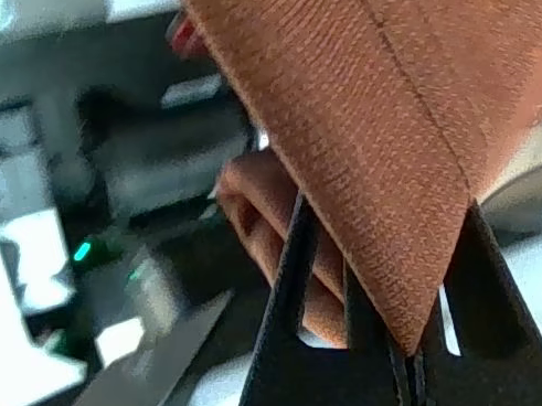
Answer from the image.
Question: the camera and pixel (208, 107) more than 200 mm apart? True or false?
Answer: true

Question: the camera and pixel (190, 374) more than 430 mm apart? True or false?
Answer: false

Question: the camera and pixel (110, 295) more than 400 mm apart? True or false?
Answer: true

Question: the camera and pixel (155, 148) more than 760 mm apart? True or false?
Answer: false

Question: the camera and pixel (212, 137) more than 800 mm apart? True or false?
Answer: false

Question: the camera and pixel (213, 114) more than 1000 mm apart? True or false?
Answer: false

